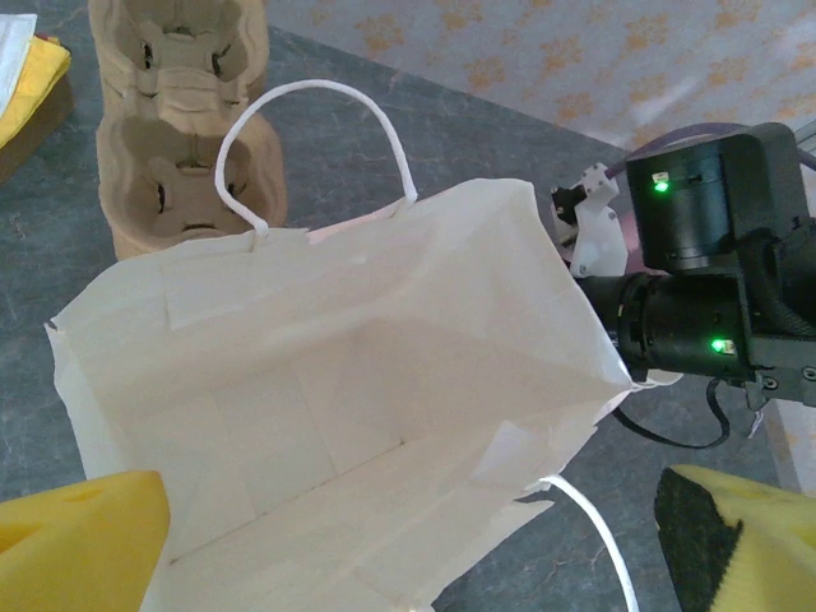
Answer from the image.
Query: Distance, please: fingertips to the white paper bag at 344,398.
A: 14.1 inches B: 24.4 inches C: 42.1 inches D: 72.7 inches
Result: A
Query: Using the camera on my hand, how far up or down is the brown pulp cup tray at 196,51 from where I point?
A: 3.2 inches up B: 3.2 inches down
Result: A
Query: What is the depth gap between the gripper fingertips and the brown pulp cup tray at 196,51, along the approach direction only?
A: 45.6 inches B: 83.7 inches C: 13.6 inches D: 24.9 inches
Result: C
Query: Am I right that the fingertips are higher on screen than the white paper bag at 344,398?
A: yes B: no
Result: B
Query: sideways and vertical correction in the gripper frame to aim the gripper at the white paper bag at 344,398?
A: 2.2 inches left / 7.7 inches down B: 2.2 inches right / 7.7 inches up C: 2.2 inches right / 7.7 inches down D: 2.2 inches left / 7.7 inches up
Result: A
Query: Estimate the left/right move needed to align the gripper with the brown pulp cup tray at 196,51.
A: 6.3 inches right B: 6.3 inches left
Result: B
